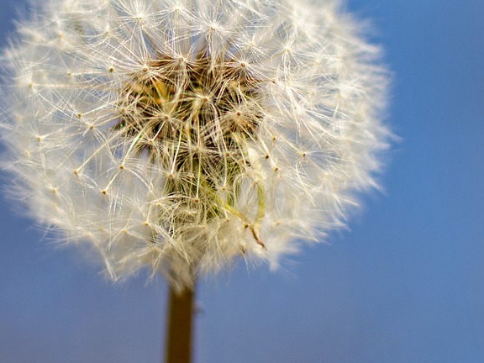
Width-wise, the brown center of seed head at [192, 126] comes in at 1.4 cm.
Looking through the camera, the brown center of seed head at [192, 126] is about 11.1 cm away.
